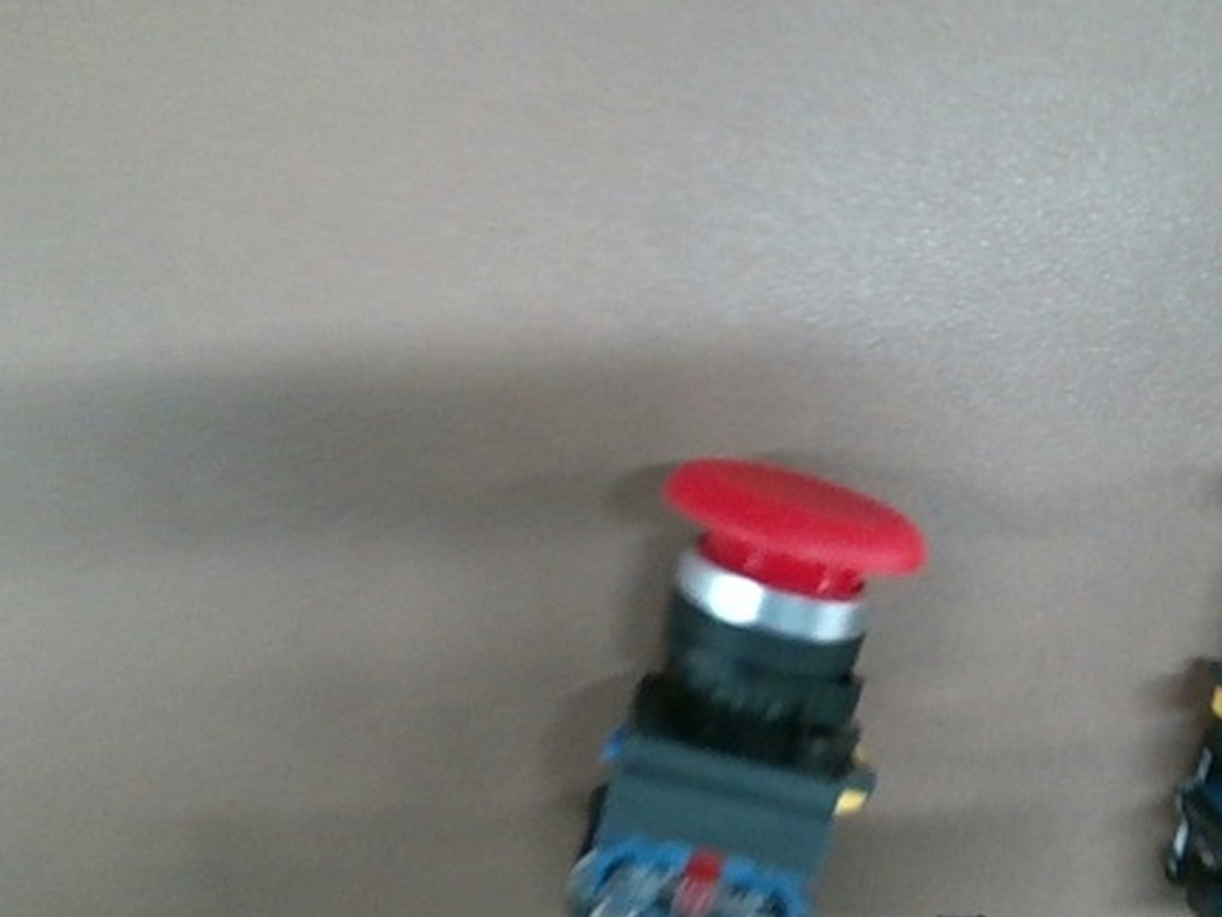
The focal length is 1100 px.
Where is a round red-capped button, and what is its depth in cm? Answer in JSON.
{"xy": [787, 530], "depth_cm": 14.6}
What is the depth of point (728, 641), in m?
0.15
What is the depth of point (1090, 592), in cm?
17.6
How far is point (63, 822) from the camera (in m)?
0.19
